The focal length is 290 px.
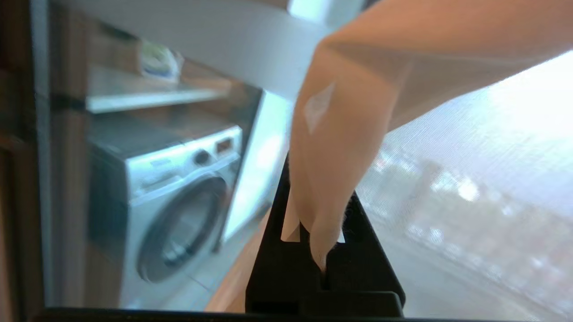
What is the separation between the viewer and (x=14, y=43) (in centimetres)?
39.9

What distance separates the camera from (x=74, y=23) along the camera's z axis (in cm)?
41.3

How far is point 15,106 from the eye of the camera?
0.422m

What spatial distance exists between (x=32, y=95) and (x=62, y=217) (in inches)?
9.32

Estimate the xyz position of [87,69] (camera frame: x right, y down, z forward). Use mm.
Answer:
(-322, -151, 454)

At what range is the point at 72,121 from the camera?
1.557 ft

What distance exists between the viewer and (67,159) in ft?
1.632

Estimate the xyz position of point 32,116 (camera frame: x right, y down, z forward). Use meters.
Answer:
(-0.393, -0.072, 0.435)

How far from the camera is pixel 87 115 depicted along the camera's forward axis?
0.493 m

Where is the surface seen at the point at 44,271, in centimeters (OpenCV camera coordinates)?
(-47.7, 21.1, 55.6)

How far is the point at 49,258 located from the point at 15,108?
29.7 centimetres

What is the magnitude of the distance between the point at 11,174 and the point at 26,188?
3.7 centimetres

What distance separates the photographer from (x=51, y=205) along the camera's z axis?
1.655 ft

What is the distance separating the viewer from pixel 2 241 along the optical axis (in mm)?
565

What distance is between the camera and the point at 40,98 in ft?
1.414

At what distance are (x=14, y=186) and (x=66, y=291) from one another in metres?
0.273

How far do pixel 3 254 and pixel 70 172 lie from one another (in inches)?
10.29

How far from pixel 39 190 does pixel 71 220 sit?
0.102 metres
